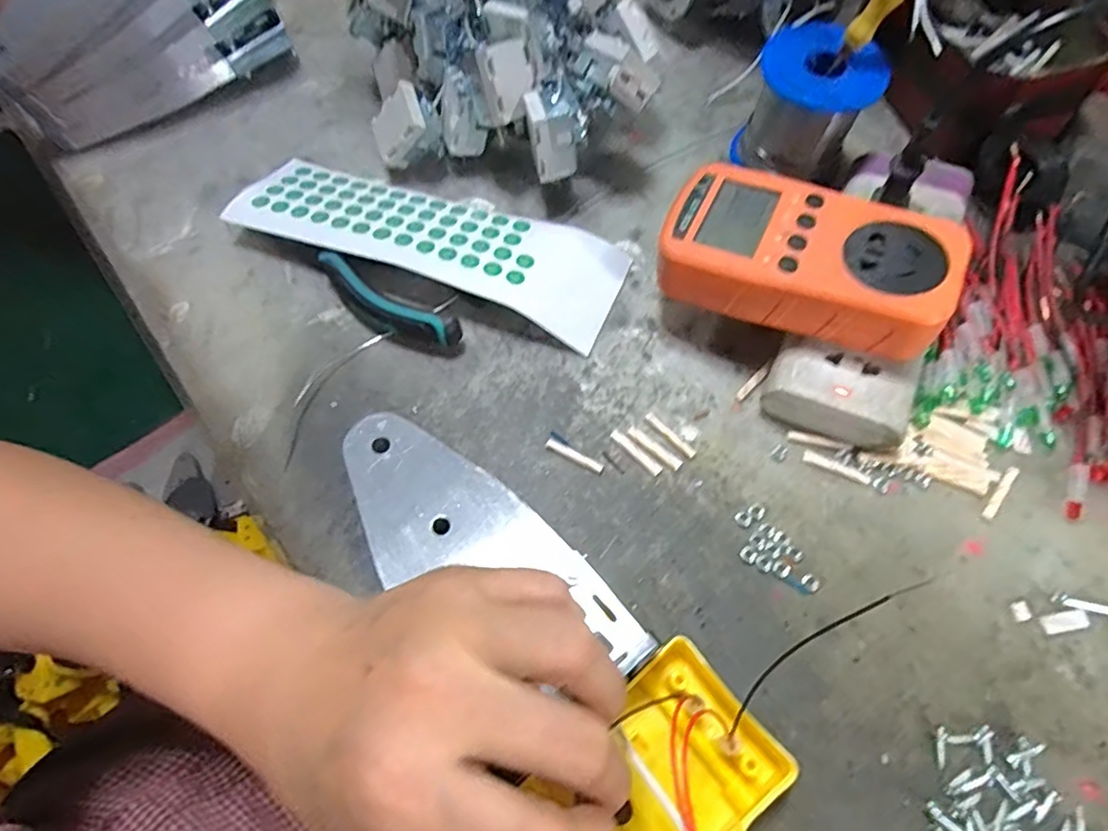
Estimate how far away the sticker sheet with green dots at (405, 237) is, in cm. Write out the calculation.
Edge pixels: (257, 181), (610, 312)
Real size ≈ 21.1 cm
Size in the image = √((610 − 257)² + (312 − 181)²) = 377 px
Focal length ≈ 590 px
Distance from the camera = focal length × real size ÷ size in the image = 590 × 21.1 ÷ 377 = 33.0 cm
